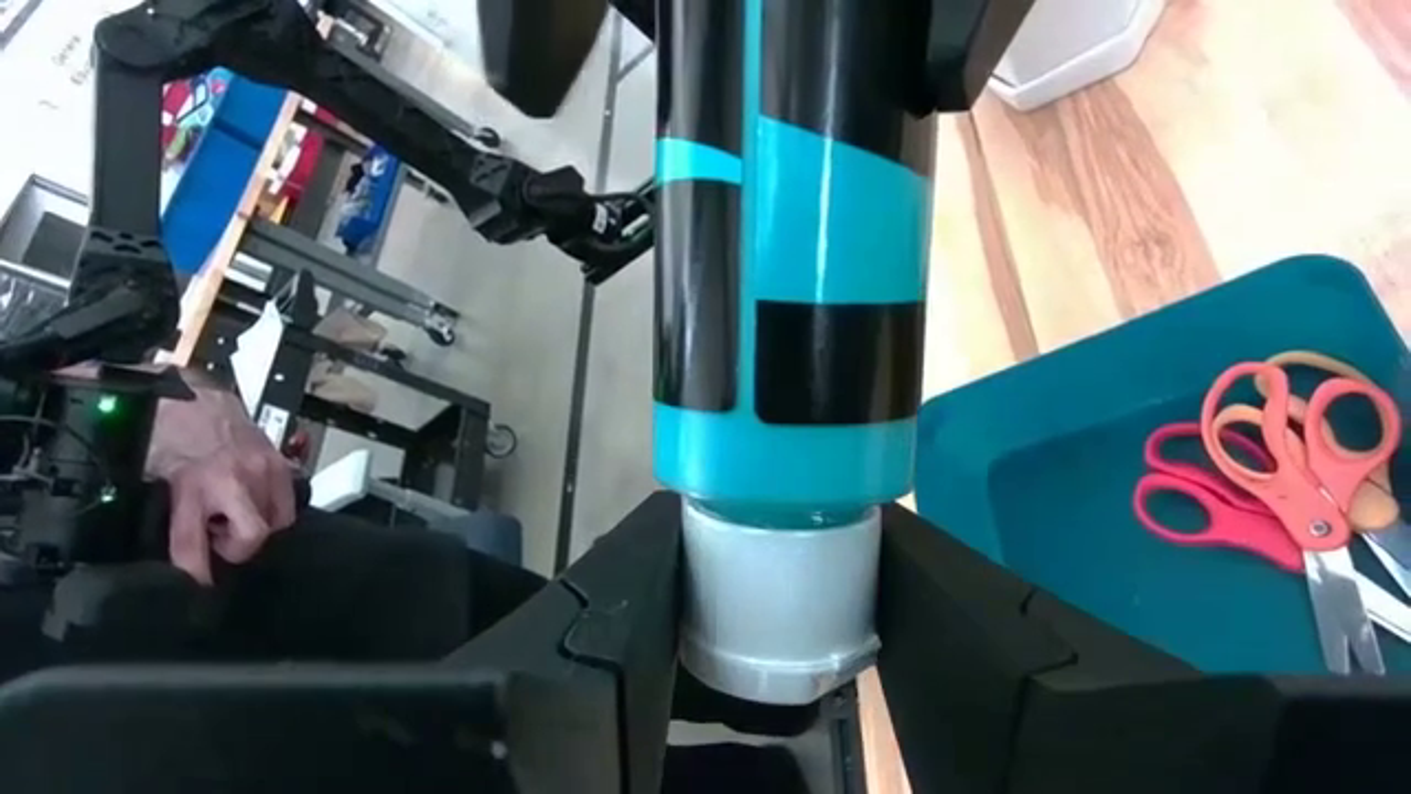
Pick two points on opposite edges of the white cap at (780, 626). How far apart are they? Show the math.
Physical span ≈ 2.1 cm
Endpoints: (779, 702), (782, 530)
Span in the image = √((782 - 779)² + (702 - 530)²) = 172 px
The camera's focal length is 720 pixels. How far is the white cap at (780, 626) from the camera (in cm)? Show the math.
Depth = focal length × physical span / span in the image = 720 × 2.1 / 172 = 8.8 cm
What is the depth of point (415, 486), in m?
2.539
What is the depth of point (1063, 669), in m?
0.058
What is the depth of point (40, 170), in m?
4.008
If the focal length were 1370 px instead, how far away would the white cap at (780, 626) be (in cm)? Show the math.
Depth = focal length × physical span / span in the image = 1370 × 2.1 / 172 = 16.7 cm
